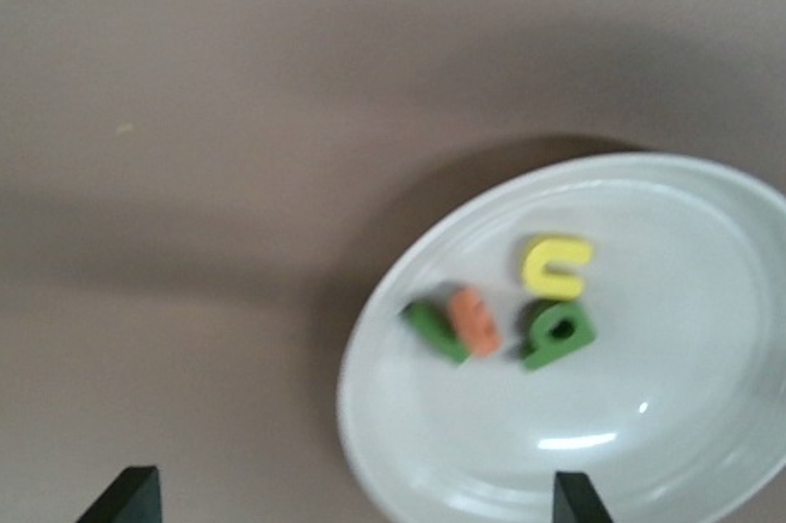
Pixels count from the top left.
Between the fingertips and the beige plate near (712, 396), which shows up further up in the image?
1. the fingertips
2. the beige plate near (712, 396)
2.
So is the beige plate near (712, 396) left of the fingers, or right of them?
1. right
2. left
1.
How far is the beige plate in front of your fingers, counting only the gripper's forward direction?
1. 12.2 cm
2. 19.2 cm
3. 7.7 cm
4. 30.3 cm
1.
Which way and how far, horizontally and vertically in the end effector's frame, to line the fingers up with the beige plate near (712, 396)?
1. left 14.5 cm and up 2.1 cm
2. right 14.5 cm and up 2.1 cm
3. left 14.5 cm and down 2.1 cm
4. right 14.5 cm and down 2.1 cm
4.
